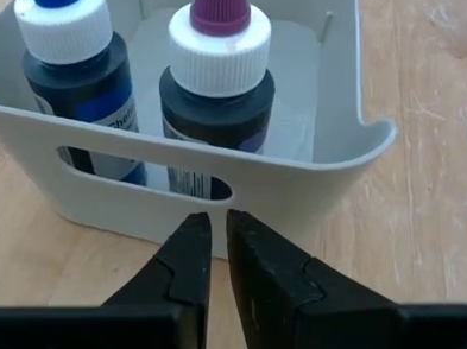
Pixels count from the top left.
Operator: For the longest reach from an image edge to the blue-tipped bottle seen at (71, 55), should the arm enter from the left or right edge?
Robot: right
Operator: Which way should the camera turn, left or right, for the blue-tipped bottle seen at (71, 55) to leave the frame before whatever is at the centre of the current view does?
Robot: right
